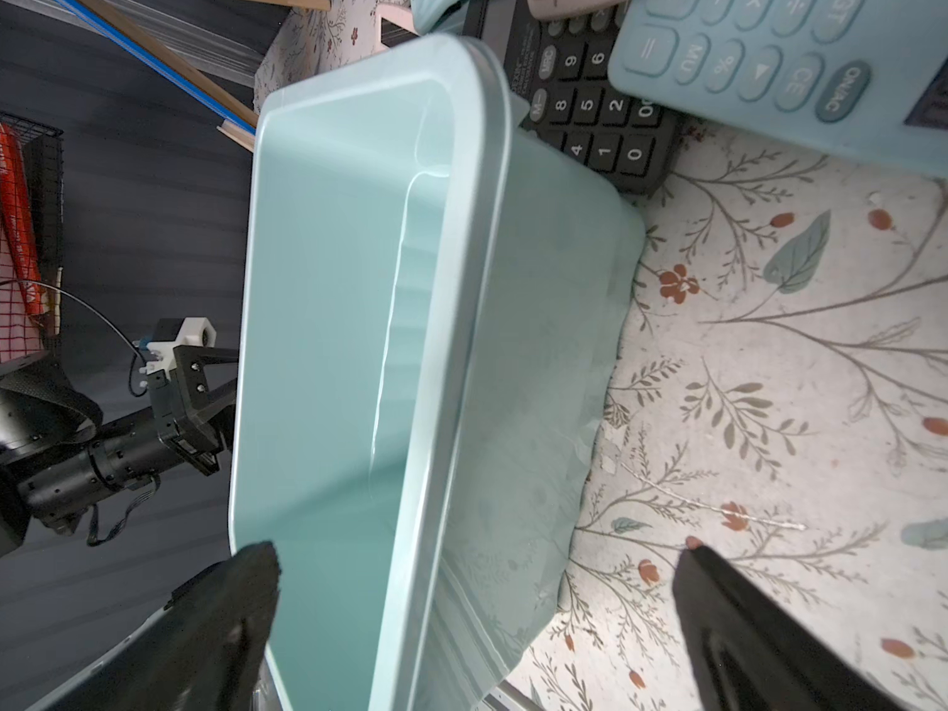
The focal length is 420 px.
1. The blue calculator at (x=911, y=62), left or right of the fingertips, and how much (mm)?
right 136mm
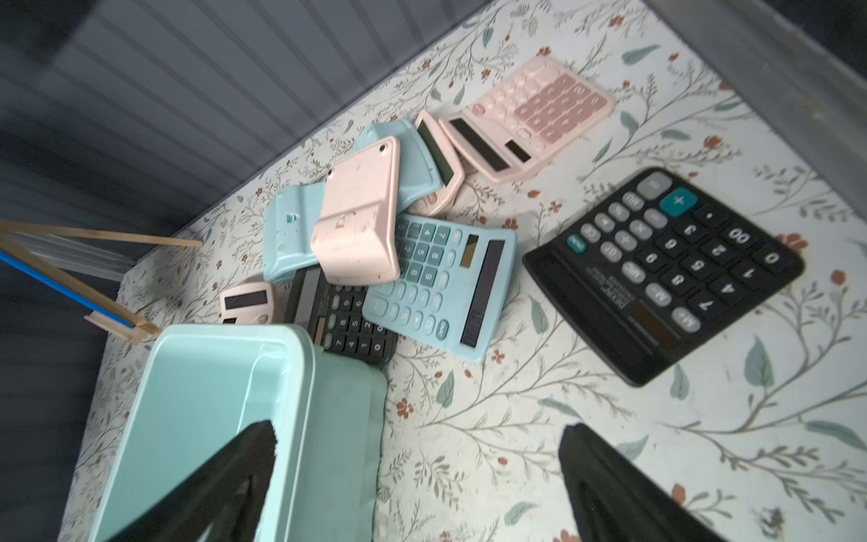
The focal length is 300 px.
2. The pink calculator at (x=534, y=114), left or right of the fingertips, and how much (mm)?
right 118mm
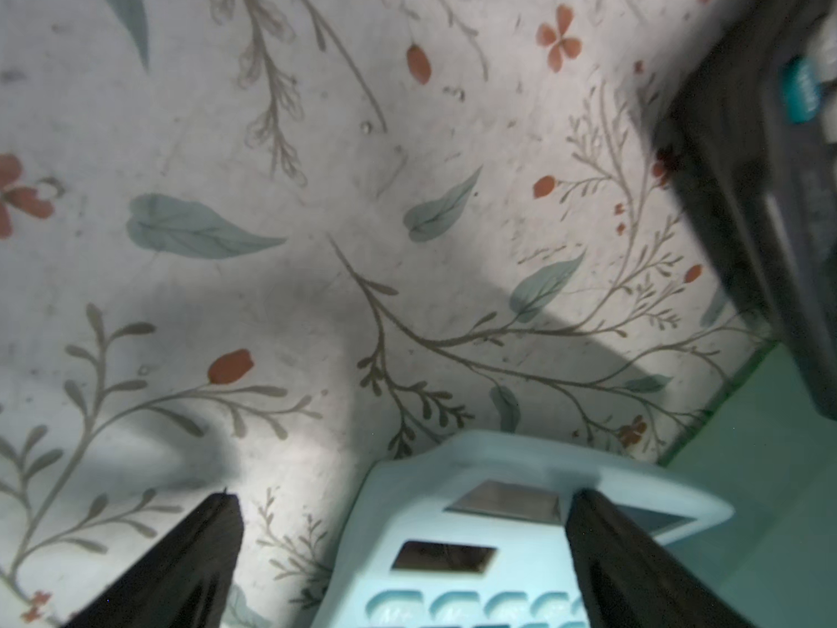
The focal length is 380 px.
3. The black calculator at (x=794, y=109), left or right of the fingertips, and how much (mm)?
right 110mm
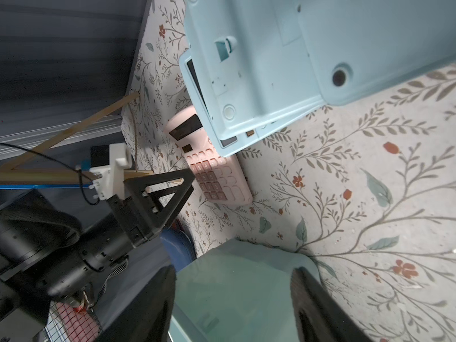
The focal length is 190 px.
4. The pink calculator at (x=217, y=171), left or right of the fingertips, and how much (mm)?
left 27mm
